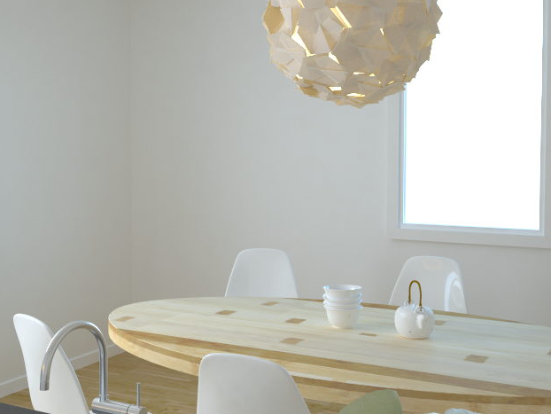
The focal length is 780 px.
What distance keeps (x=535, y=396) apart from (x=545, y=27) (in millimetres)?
2494

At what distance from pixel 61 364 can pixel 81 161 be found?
2786 millimetres

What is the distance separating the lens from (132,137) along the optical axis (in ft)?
17.9

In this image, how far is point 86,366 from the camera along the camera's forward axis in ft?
16.8

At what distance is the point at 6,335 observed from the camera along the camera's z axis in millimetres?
4479

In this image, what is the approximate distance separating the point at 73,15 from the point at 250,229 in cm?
177

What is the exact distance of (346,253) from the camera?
4.79 m

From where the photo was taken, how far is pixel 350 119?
15.5 feet

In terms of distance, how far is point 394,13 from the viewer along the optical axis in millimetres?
2608

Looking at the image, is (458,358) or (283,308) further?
(283,308)

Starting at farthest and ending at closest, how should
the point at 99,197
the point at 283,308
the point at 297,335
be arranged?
the point at 99,197 > the point at 283,308 > the point at 297,335

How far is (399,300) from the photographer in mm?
3902

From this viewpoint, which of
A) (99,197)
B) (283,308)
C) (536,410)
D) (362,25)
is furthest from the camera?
(99,197)

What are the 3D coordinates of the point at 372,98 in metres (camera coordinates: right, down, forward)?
(0.35, -0.40, 2.87)

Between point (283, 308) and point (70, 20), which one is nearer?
point (283, 308)

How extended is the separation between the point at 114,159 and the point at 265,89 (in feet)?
3.82

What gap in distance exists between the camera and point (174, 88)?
5269 millimetres

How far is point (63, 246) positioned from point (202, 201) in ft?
3.14

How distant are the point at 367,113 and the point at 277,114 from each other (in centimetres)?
59

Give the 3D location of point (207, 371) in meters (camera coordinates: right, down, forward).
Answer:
(-0.18, 0.44, 2.09)

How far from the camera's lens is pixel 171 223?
17.6 ft

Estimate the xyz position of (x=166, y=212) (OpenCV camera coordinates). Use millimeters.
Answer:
(-753, 36, 5365)
